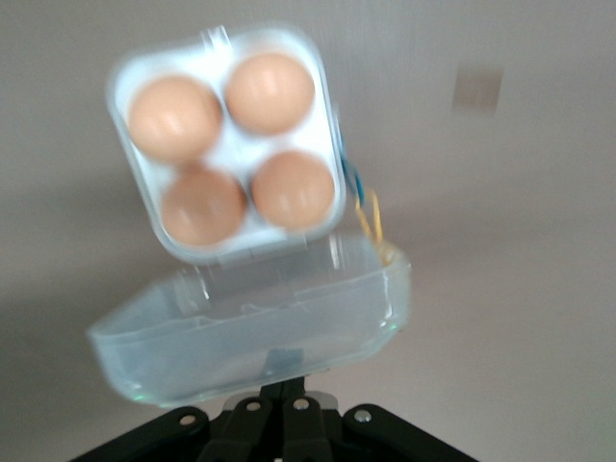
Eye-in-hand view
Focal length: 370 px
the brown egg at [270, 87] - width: 40 mm
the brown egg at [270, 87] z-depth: 165 mm
